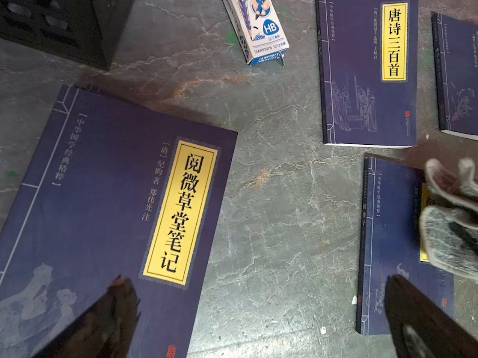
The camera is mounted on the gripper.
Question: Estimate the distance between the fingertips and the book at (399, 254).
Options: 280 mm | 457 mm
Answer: 280 mm

